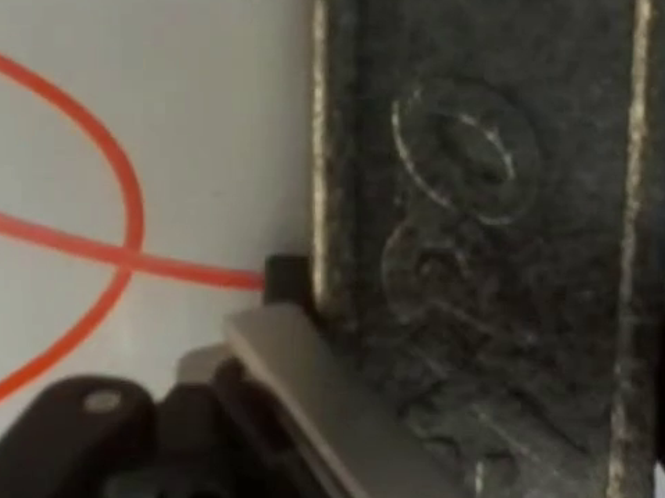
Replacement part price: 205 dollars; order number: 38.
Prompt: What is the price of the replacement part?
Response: 205 dollars

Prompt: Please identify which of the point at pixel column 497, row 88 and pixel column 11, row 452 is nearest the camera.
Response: Pixel column 11, row 452.

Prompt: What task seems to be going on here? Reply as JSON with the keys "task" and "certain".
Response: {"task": "a gripper is reaching toward or handling something beside a dark flat piece", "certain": false}

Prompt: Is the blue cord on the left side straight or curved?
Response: It's orange-red, not blue, and partly curved.

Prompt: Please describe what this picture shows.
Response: A close-up of a dark, worn, metallic-looking piece with raised markings on a pale surface, with a thin cord looping at the left and part of a gripper at the bottom.

